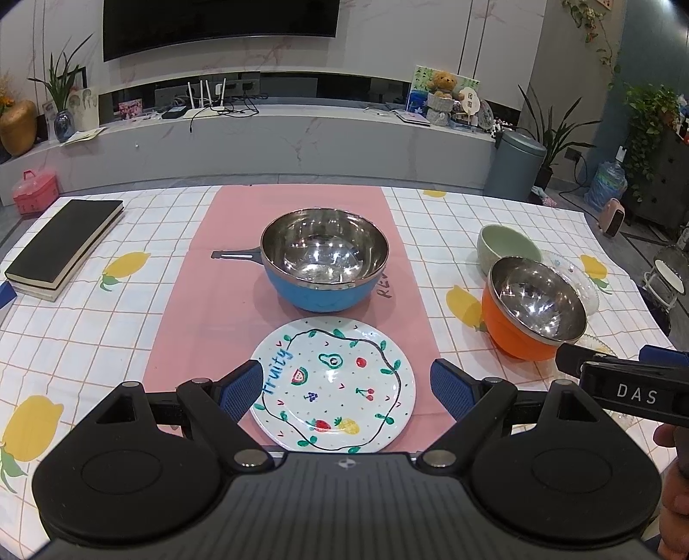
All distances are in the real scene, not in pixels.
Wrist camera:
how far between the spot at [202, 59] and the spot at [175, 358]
167 centimeters.
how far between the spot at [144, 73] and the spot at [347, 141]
122 centimeters.
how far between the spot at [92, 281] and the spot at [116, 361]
15 centimeters.
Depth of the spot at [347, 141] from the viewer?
144 centimeters.
